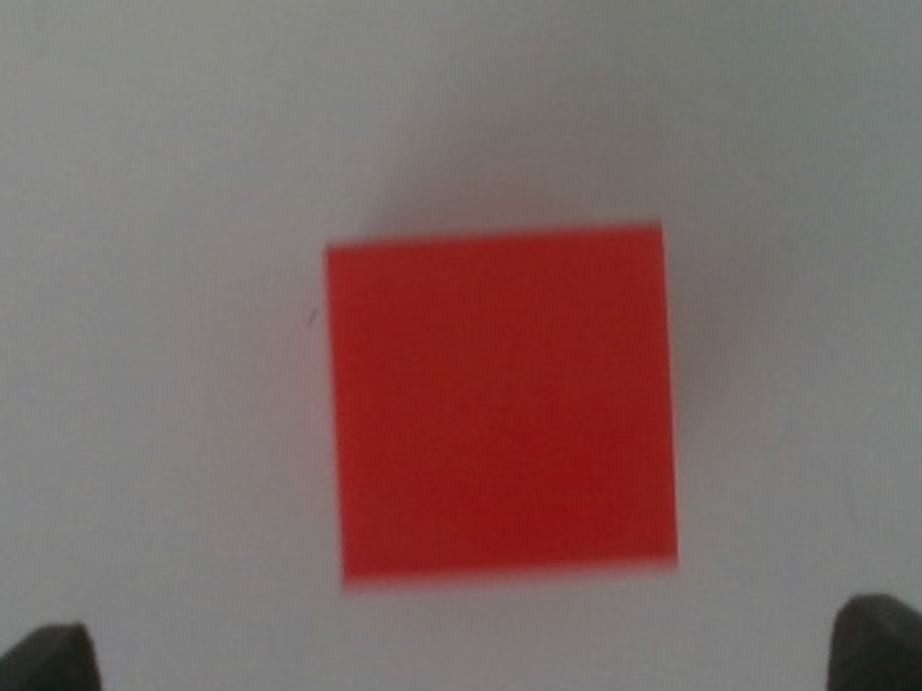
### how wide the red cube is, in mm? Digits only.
49

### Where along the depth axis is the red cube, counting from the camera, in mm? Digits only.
170

